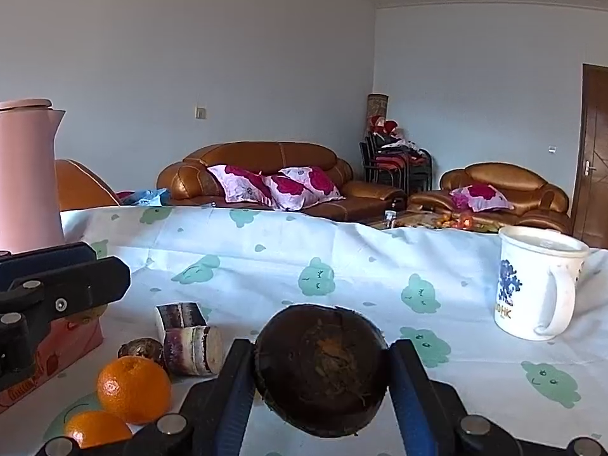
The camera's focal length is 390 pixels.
Operator: Is the dark brown round fruit at (320,360) small enough across to fit a 6cm opening? Answer yes or no.
Robot: Yes.
Operator: In this picture, how far from the camera is the white mug at (542,262), in cm?
Robot: Approximately 31.4cm.
Operator: From where this photo was taken, how far away is the orange fruit at (133,386), in cm?
Robot: Approximately 20.0cm.
